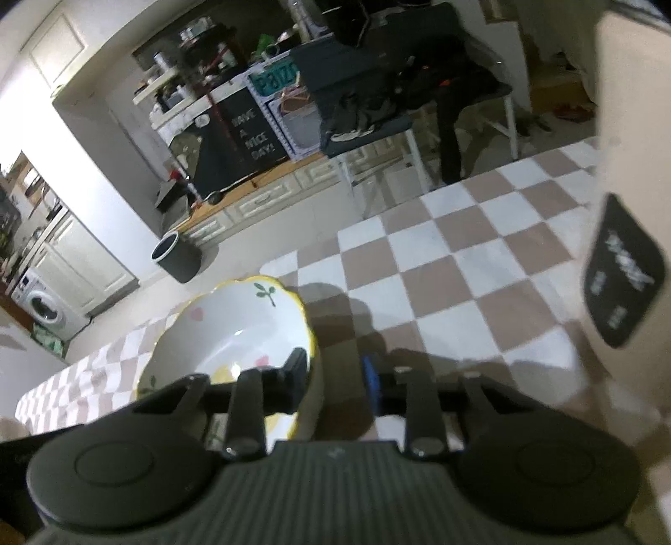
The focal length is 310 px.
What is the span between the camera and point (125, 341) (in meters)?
0.337

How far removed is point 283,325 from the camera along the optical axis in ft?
0.614

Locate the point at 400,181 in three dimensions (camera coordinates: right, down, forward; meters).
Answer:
(0.350, -0.560, 1.606)

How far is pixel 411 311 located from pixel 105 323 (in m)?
2.714

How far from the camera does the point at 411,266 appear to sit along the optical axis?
23.8cm

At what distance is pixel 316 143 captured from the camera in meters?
1.618

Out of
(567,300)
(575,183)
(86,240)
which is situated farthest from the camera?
(86,240)

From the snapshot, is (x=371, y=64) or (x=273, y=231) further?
(x=273, y=231)

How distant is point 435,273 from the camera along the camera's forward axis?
22.5 cm

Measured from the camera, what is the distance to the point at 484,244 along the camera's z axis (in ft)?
0.729

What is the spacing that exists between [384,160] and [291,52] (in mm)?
845

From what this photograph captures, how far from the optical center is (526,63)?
132.5cm

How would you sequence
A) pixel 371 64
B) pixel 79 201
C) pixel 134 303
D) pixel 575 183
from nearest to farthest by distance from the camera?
pixel 575 183
pixel 371 64
pixel 79 201
pixel 134 303

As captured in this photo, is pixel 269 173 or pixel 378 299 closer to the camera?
pixel 378 299

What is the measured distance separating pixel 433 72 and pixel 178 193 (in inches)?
69.56

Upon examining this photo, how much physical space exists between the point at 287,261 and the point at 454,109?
4.176ft

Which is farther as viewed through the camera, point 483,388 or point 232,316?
point 232,316

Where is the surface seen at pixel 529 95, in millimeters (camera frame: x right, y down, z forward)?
(1272, -1238, 1470)

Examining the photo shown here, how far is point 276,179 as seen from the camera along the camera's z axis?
1726mm

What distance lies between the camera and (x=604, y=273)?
13.0cm

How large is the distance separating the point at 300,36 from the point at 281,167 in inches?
30.94

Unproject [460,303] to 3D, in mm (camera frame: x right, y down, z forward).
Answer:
(85, 13, 201)

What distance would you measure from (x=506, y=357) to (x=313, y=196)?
1785 mm
